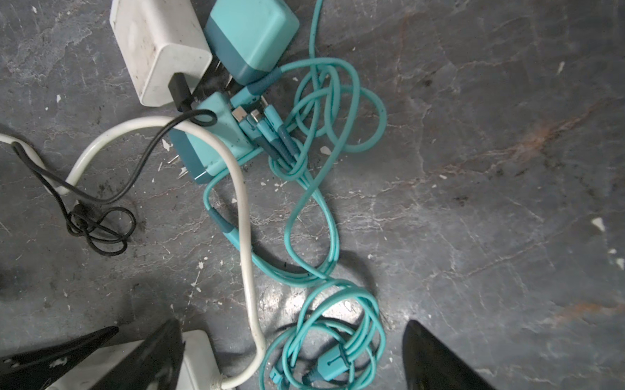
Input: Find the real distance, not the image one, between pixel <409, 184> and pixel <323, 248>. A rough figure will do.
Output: Approximately 7 cm
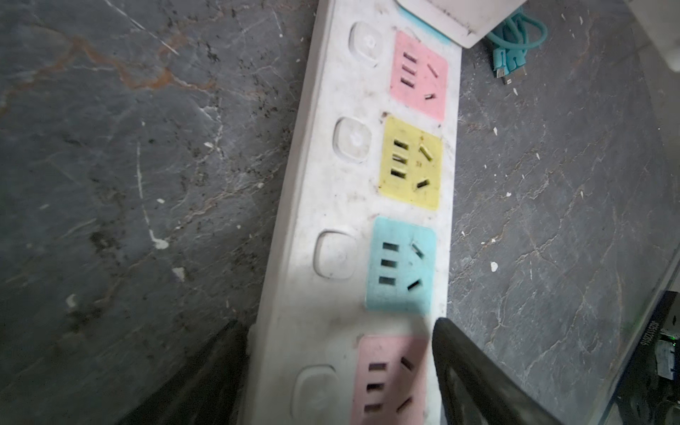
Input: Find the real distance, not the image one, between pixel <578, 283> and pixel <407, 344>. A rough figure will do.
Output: Approximately 23 cm
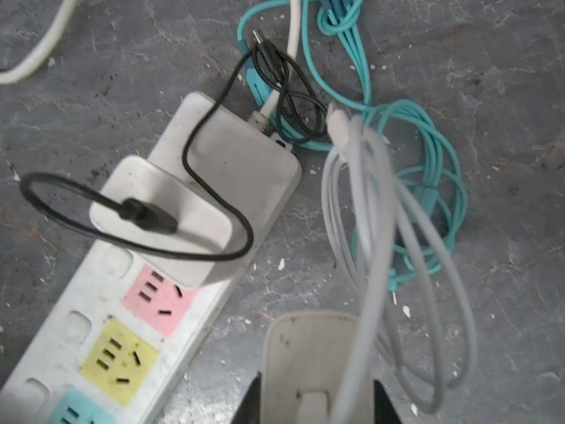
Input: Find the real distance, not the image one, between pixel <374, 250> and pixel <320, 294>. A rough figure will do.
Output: Approximately 14 cm
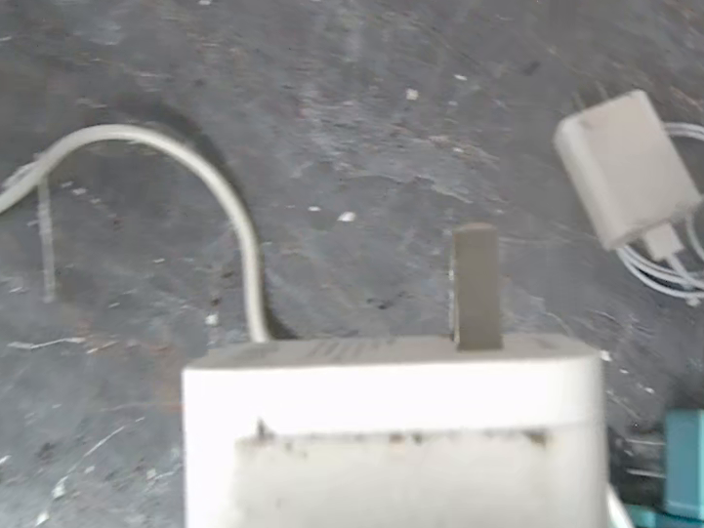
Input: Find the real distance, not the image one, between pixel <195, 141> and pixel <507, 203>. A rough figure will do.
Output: Approximately 16 cm
